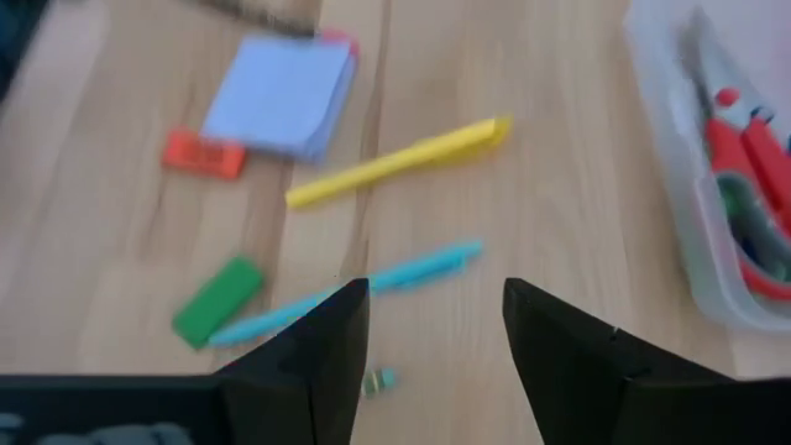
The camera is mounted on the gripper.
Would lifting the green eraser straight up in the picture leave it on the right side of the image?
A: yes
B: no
B: no

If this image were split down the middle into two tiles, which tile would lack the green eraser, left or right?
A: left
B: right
B: right

